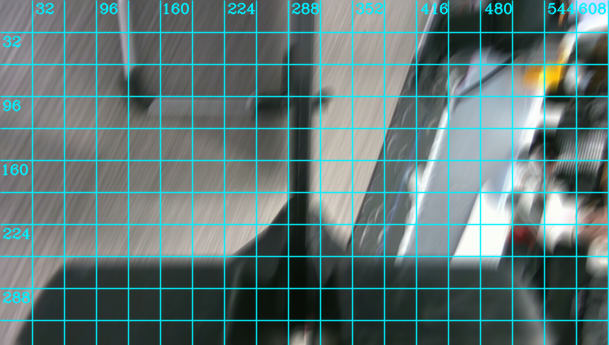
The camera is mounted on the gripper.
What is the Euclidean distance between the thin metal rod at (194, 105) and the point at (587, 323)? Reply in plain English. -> About 100.3 centimeters apart.
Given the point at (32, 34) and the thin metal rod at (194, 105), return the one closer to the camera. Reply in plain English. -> The point at (32, 34) is closer.
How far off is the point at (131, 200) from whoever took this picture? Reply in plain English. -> The camera is 21.6 centimeters from the point at (131, 200).
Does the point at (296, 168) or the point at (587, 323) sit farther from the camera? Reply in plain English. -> The point at (587, 323) is deeper.
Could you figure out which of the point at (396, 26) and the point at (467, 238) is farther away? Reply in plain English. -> The point at (467, 238) is further.
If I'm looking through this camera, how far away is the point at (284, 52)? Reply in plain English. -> 28.2 centimeters or so.
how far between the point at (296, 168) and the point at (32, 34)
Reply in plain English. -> About 19.2 centimeters apart.
